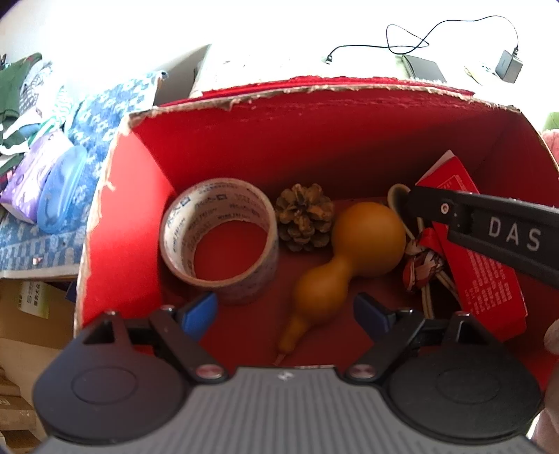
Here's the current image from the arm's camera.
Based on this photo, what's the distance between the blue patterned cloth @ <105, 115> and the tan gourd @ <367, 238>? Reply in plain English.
Straight line: 19.1 inches.
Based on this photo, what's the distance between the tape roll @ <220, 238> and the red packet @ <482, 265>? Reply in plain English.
Straight line: 8.1 inches.
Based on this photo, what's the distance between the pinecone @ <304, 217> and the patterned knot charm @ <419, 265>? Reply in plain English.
Straight line: 3.7 inches.
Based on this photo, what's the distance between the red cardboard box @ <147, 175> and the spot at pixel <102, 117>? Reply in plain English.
Straight line: 14.4 inches.
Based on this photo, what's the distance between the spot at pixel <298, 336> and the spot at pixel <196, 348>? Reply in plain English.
Straight line: 4.5 inches.
